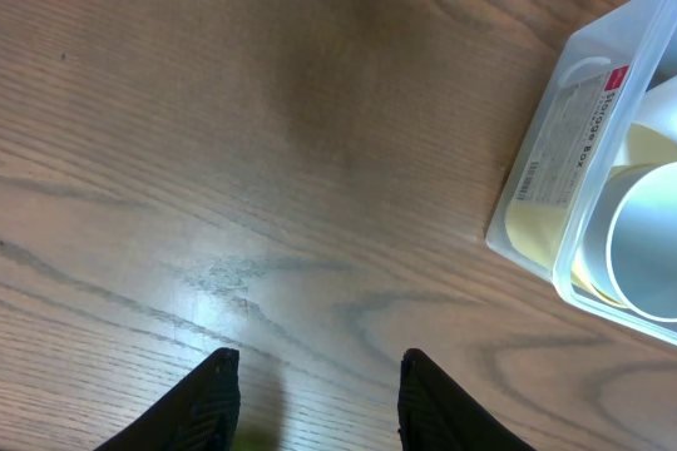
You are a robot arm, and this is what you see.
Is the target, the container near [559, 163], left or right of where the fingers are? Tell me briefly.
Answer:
With the gripper as reference, the container near [559, 163] sits to the right.
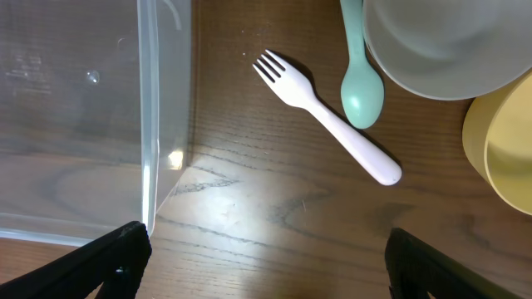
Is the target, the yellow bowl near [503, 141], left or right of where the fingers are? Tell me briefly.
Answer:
With the gripper as reference, the yellow bowl near [503, 141] sits to the right.
